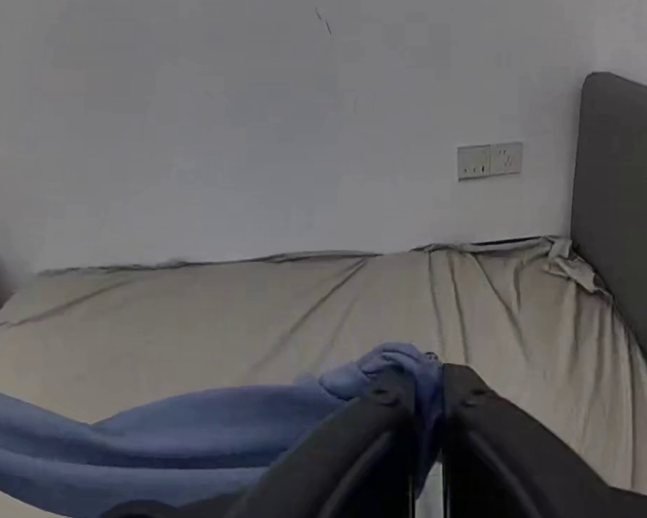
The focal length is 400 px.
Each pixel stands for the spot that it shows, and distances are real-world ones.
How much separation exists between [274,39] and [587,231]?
94.9cm

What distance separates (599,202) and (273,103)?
2.821ft

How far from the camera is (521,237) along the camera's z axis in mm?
1101

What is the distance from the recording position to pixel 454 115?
92.9cm

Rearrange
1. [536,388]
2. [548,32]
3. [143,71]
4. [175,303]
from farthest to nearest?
[175,303], [143,71], [548,32], [536,388]

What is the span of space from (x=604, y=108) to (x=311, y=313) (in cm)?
86.6

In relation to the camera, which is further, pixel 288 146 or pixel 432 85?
pixel 288 146

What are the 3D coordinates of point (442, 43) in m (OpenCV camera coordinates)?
(0.266, -0.512, 0.832)

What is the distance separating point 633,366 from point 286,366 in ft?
2.413

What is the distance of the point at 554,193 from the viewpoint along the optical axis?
3.300 feet

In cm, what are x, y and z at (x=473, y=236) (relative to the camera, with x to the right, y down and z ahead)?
(43.9, -6.1, 112.3)

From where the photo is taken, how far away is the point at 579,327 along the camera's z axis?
76.9cm

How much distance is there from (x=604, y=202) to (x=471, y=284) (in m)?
0.397

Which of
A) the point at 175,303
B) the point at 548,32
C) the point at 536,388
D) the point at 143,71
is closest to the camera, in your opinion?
the point at 536,388

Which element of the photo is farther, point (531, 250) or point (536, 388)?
point (531, 250)

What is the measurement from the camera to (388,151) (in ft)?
3.313

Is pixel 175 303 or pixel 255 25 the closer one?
pixel 255 25

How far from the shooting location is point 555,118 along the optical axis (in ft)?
2.899

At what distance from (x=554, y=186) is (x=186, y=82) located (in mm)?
1059

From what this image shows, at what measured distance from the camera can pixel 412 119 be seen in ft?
3.127

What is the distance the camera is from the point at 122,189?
117.8 centimetres

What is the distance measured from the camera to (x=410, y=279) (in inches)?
41.35

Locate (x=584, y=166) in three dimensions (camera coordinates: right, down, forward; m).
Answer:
(0.667, -0.231, 0.866)
